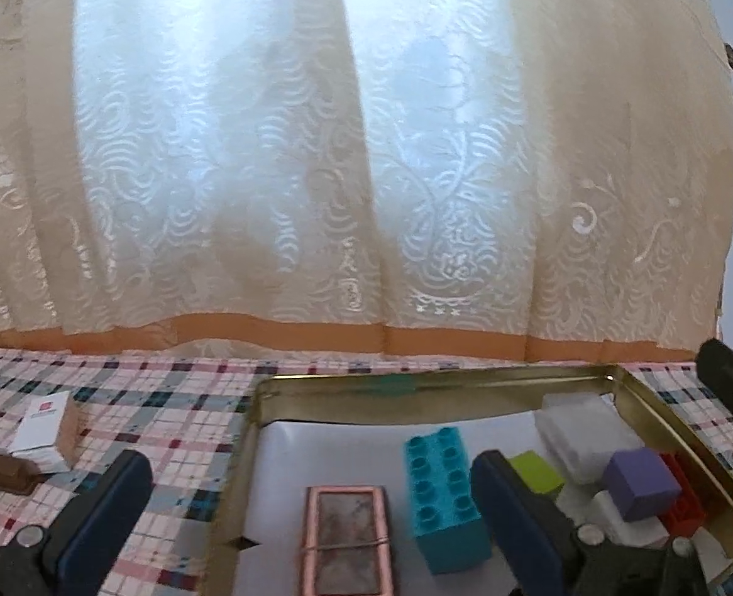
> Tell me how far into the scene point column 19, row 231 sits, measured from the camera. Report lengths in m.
Roughly 0.308m
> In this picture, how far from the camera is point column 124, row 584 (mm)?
Roughly 124mm
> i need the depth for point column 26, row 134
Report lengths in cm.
Roughly 25.5cm
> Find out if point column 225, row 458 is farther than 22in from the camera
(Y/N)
N
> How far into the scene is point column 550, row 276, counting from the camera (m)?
Roughly 0.353m
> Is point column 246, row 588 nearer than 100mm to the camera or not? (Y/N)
N
